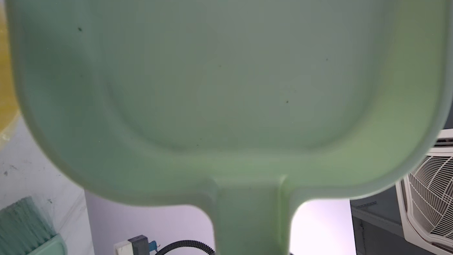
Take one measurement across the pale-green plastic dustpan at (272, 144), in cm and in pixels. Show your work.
Real size ≈ 12.6 cm
Edges: (39, 144), (431, 144)
Apparent size = 431 - 39 = 392 px
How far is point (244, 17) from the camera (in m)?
0.087
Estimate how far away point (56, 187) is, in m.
0.548
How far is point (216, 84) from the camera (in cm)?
9.3
